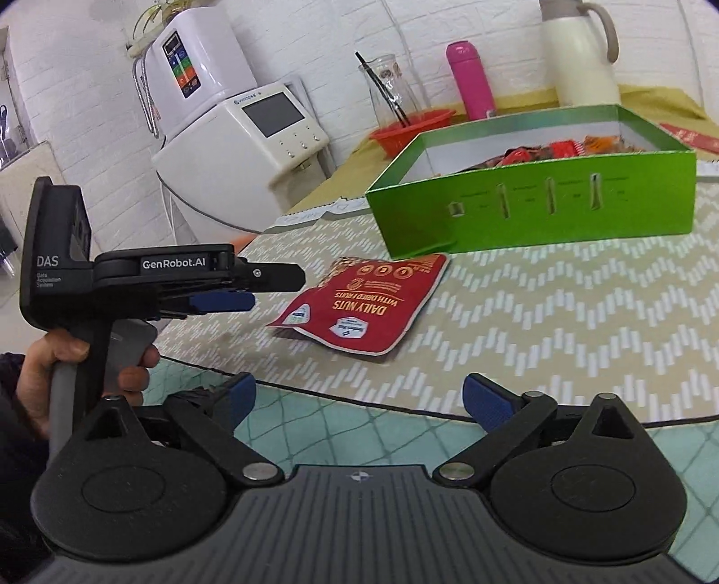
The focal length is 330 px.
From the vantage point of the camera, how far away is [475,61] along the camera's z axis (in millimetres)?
502

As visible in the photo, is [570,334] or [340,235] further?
[340,235]

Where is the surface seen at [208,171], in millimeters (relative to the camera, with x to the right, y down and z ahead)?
(-389, -306, 753)

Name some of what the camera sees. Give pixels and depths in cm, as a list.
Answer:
- white screen-fronted appliance (252, 139): 64.3 cm

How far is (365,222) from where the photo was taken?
1.364 ft

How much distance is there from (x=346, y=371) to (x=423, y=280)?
91 mm

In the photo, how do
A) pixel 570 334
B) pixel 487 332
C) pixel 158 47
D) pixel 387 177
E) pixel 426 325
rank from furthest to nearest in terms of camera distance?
pixel 158 47 → pixel 387 177 → pixel 426 325 → pixel 487 332 → pixel 570 334

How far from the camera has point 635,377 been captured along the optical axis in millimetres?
124

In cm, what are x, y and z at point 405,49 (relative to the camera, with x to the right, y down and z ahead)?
(10.0, -54.4, 60.3)

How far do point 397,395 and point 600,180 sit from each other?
8.01 inches

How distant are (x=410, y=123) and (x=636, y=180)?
504 millimetres

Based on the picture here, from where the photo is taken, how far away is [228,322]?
1.124 ft

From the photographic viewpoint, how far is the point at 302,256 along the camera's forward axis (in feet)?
1.321

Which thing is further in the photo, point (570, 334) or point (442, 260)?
point (442, 260)

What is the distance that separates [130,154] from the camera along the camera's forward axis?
0.819m

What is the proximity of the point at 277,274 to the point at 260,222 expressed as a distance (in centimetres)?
65.2

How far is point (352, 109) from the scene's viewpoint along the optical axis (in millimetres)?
756

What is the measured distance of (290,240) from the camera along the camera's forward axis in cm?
47.4
